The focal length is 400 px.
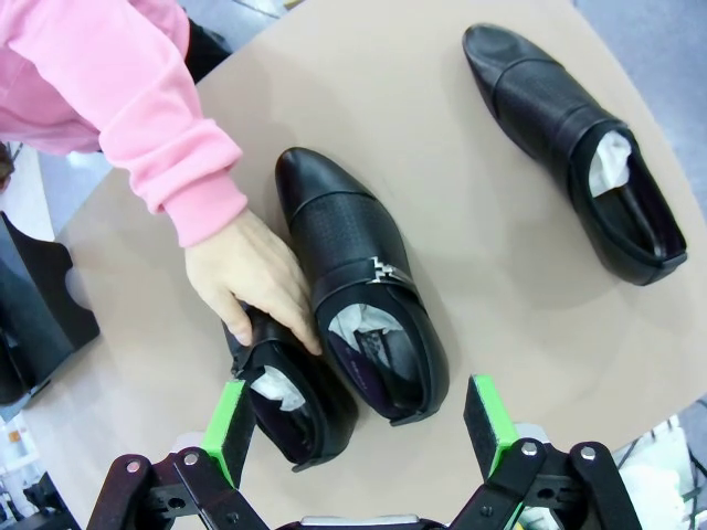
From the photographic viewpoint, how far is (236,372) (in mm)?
343

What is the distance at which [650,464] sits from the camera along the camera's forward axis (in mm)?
408

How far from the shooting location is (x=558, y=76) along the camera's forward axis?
0.278m

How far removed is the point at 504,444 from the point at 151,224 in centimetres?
48.5

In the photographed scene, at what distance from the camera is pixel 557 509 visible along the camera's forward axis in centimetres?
8.6

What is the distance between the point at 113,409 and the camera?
522mm

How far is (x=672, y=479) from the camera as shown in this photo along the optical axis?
385 mm

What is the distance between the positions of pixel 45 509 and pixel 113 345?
9.271 feet

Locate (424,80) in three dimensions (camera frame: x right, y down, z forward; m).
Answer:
(0.069, -0.190, 0.356)

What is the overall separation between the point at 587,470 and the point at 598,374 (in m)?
0.314

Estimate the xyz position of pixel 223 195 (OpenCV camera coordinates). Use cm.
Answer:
(-10.6, -6.4, 31.2)

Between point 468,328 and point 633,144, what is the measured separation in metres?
0.220

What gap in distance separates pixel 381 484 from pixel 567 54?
1.612ft

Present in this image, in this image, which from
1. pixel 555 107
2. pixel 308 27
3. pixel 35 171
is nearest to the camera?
pixel 555 107

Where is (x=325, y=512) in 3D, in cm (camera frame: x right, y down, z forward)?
(-3.4, 28.9, 42.7)

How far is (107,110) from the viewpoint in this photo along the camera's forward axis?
0.270 m

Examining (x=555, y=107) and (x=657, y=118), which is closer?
(x=555, y=107)

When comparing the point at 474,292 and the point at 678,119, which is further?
the point at 678,119

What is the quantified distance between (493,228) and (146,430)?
0.530m

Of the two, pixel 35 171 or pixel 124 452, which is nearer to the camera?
pixel 124 452

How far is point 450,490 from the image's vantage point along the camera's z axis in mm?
382

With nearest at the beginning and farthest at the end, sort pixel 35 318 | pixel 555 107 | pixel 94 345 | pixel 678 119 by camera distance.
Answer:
1. pixel 555 107
2. pixel 35 318
3. pixel 94 345
4. pixel 678 119

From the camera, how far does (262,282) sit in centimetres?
33.0
